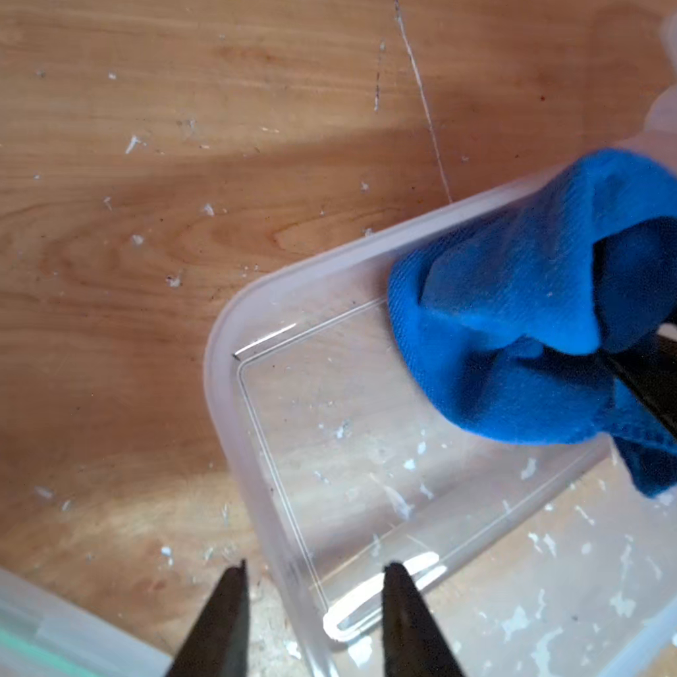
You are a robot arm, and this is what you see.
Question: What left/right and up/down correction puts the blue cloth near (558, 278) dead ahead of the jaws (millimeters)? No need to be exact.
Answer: 68 millimetres right, 46 millimetres up

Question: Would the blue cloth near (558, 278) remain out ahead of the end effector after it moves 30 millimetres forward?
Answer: yes

